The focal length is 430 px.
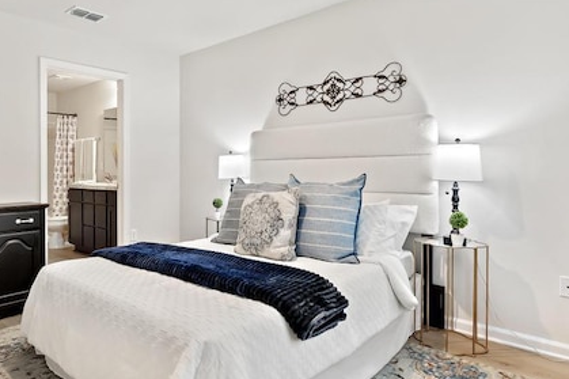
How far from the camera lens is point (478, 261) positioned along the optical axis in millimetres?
3084

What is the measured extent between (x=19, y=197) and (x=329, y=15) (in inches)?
123

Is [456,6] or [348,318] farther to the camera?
[456,6]

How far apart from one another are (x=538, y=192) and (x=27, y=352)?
10.8ft

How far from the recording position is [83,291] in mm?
2037

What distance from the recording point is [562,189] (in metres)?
2.80

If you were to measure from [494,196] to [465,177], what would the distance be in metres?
0.34

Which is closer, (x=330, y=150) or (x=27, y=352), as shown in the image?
(x=27, y=352)

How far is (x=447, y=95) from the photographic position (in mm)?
3169

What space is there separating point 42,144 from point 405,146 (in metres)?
3.08

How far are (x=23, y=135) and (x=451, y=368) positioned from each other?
3.68 metres

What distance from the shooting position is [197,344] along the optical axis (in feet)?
5.03

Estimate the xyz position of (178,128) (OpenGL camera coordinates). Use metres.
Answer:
(-1.26, 0.72, -4.96)

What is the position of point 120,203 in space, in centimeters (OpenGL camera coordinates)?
(-175, -14, -441)

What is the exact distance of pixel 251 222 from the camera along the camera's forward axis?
278cm

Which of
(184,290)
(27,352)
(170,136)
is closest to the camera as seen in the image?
(184,290)

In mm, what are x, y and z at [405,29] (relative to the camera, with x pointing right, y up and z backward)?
(889, 1203, -3314)

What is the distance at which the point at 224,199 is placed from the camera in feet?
14.9

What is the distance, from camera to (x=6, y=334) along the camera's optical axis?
9.14 ft

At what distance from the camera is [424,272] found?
3228mm

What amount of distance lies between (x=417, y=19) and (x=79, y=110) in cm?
521

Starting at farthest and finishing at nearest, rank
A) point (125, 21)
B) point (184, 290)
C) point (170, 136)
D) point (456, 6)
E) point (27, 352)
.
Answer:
1. point (170, 136)
2. point (125, 21)
3. point (456, 6)
4. point (27, 352)
5. point (184, 290)

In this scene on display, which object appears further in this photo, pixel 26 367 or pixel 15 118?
pixel 15 118
